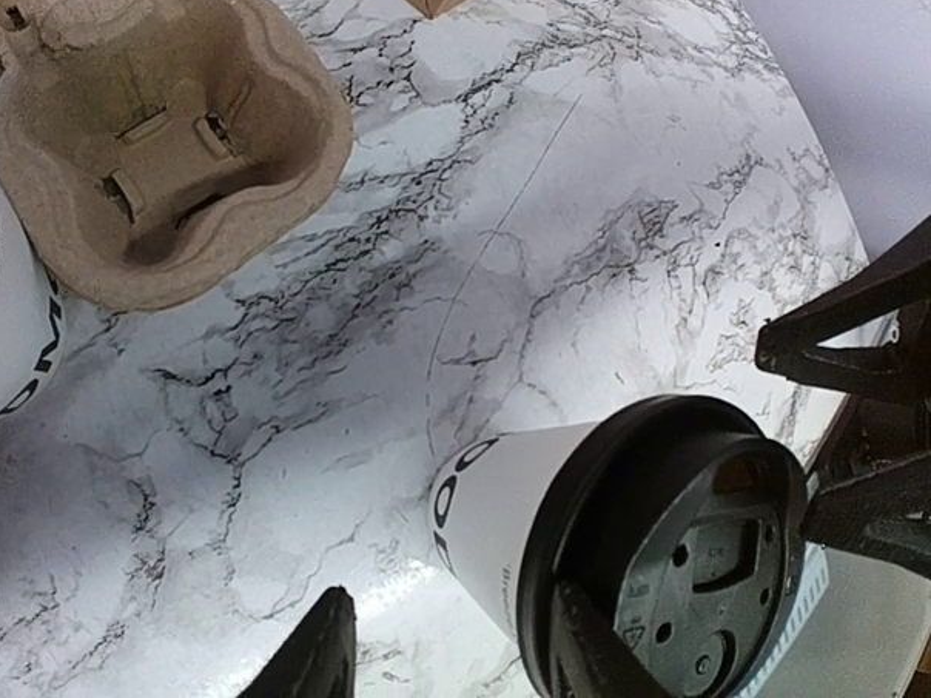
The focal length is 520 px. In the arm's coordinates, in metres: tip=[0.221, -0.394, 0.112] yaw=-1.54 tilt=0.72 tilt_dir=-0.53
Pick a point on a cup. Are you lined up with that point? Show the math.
Cup: pixel (3, 312)
Going straight down, the gripper lands at: (339, 521)
Offset right in the image ~ -0.098 m
Offset up in the image ~ 0.060 m
Image right, in the arm's axes = (cos(yaw), sin(yaw)) = (cos(-1.54), sin(-1.54)) = (0.031, -1.000)
Image up, in the arm's axes = (-sin(yaw), cos(yaw)) = (1.000, 0.031)
Move = offset right * image right + offset up * image up = -0.098 * (0.031, -1.000) + 0.060 * (1.000, 0.031) = (0.057, 0.100) m
New position = tip + move = (0.221, -0.394) + (0.057, 0.100) = (0.278, -0.294) m
Length of the move = sqrt(0.057**2 + 0.100**2) = 0.115 m
Lined up (within 0.02 m)? 0.115 >= 0.02, so no
